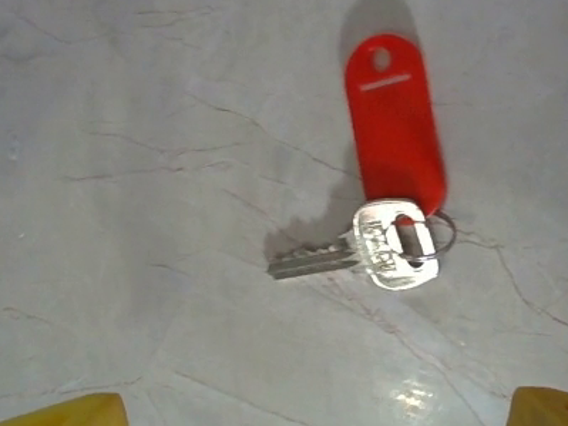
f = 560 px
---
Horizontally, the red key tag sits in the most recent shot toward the right.
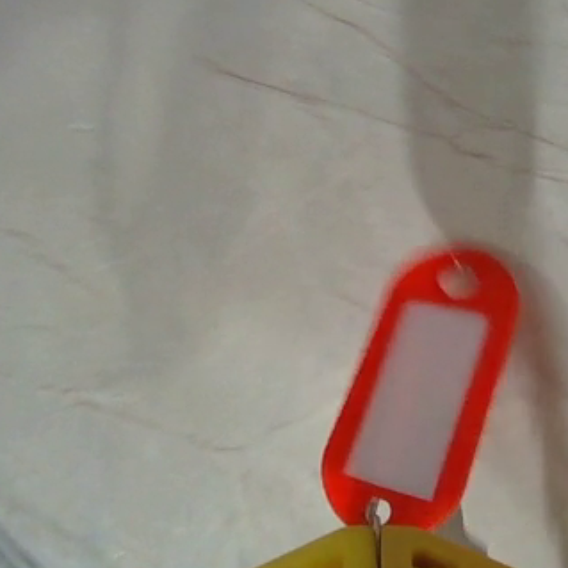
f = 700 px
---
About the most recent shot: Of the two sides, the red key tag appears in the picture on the right.
